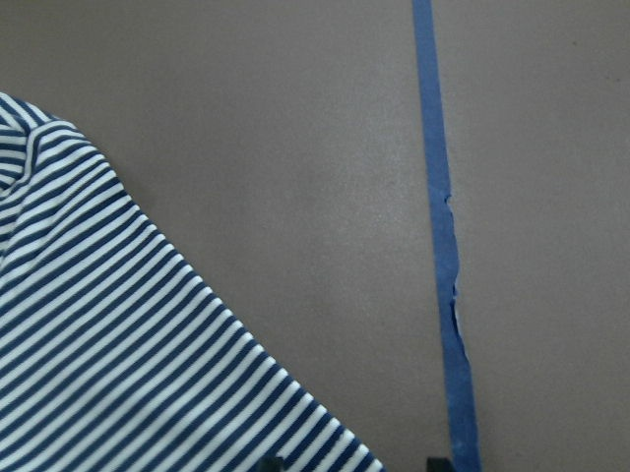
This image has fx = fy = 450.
### Where along the depth axis is point (x=238, y=110), counting from the camera? Answer in inches. Roughly is fine. Return JSON.
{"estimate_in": 8}

### Give the depth of point (x=388, y=325) relative to the camera. Answer in inches. Roughly is fine. Return JSON.
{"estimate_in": 7}

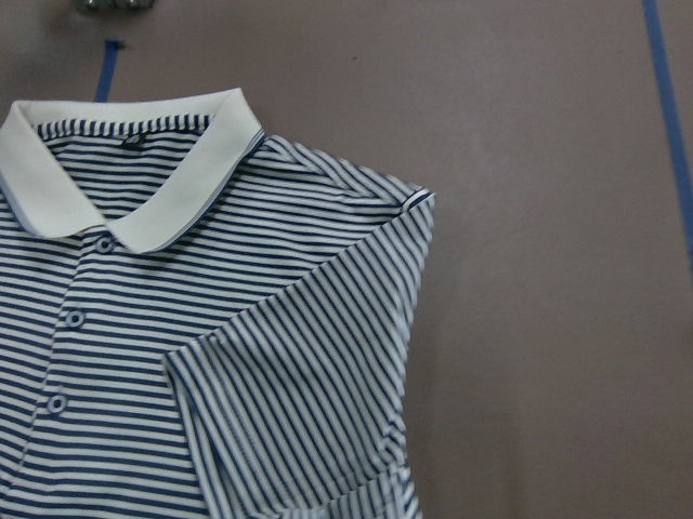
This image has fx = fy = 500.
### Where along the depth axis is point (x=287, y=92), counting from the camera? Answer in inches. Roughly is fine. Return JSON.
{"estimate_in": 14}

### Give the depth of point (x=61, y=467) relative to the camera. Answer in inches. Roughly is fine. Return JSON.
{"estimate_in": 11}

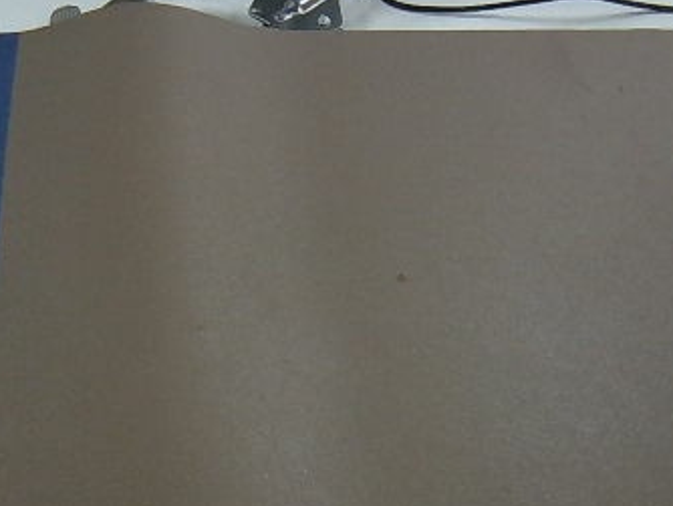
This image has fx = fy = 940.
### Where along the depth axis is point (x=164, y=246), counting from the camera? Answer in inches. Roughly is fine. Return JSON.
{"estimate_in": 11}

### Give the depth of point (x=478, y=490) relative to the camera. Answer in inches. Roughly is fine. Return JSON.
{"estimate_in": 9}

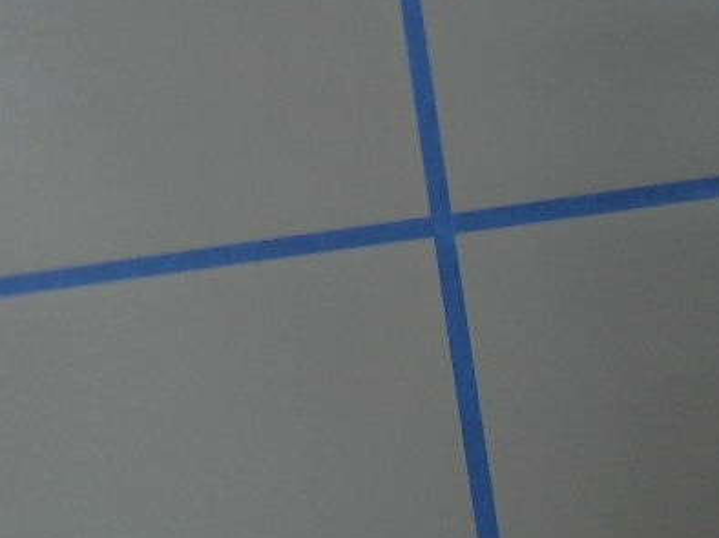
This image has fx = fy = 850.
### Where along the depth axis is point (x=385, y=39), counting from the camera? Answer in inches. Roughly is fine. Return JSON.
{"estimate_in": 16}

### Give the depth of point (x=645, y=214) relative to the camera. Answer in inches. Roughly is fine. Return JSON.
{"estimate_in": 16}

